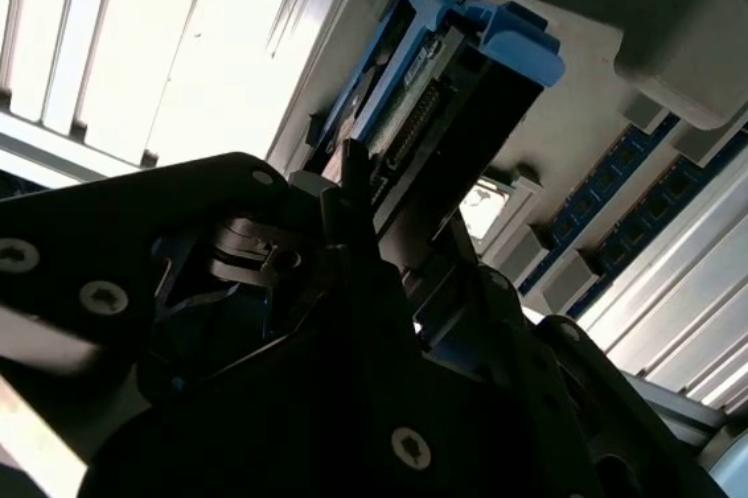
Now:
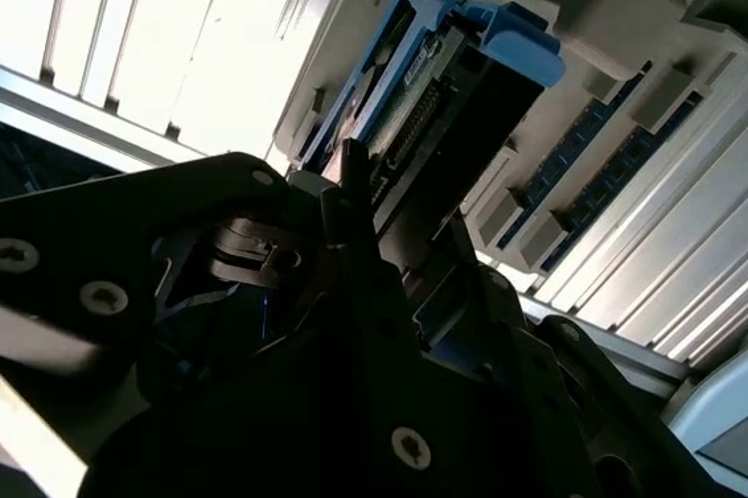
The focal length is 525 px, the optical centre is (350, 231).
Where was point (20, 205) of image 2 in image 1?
on the gripper
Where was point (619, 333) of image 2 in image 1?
[648, 379]
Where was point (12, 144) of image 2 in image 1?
hidden
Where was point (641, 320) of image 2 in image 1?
[673, 365]
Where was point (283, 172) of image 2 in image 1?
hidden
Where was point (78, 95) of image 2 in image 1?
[39, 121]
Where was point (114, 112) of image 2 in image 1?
[81, 140]
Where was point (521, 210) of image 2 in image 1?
[546, 252]
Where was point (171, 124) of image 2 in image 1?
[147, 153]
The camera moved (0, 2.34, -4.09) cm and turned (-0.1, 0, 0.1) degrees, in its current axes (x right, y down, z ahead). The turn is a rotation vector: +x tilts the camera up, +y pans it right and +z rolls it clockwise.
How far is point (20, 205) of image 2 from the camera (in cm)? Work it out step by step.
Match in image 1: it moves with the camera, so can't triangulate
Depth ≈ 7.6 cm
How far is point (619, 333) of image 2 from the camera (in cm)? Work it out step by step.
Match in image 1: (648, 379)
Lens distortion: small
With the camera's turn undone = (648, 379) rotated by (0.1, 0, -0.1) degrees = (648, 377)
Parallax in y = 377 - 333 = 44 px
Pixels from centre = 377 - 231 = 146 px
Depth = (focal length · move down - pixels from centre · move ahead) / parallax = (525 · 2.34 - 146 · (-4.09)) / 44 = (1228.5 - (-597.14)) / 44 = 1825.64 / 44 = 41.5 cm
